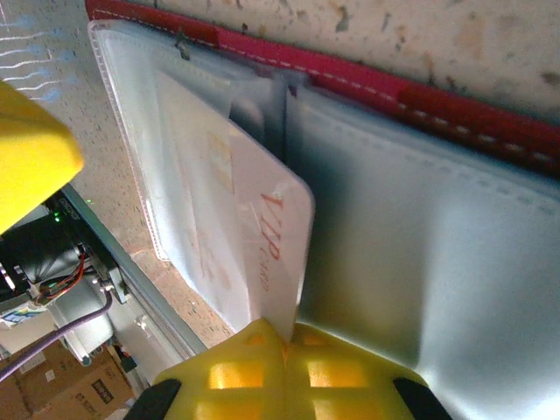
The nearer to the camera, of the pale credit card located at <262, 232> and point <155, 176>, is the pale credit card located at <262, 232>.
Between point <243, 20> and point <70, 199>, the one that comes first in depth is point <243, 20>.
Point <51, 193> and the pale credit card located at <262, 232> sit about 7.5 cm from each other.
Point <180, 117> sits 7.8 cm from the camera.
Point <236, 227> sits 8.0 cm from the camera.
